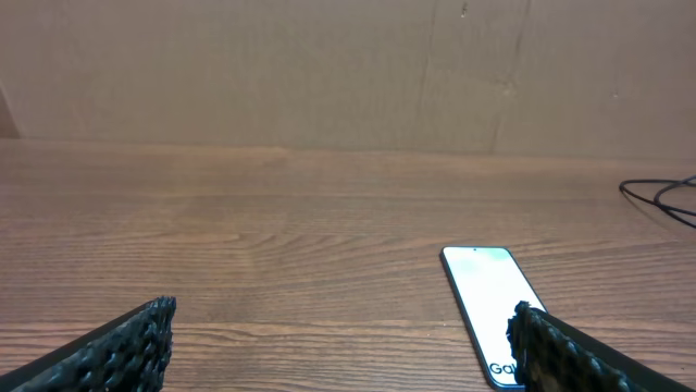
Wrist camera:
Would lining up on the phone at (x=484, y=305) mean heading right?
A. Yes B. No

A. Yes

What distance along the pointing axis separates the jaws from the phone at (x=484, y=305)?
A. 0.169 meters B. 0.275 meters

A. 0.169 meters

